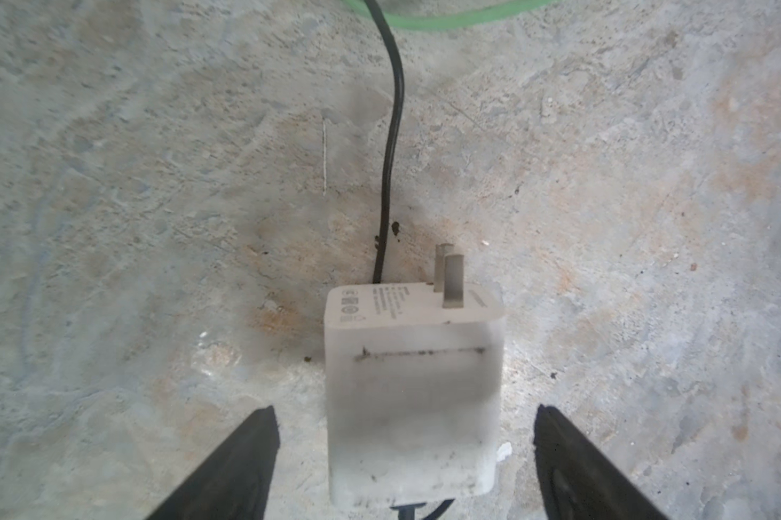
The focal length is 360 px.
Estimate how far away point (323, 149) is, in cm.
12.2
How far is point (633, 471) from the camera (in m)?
0.17
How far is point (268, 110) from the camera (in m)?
0.12
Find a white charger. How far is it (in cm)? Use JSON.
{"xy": [414, 341], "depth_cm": 10.0}
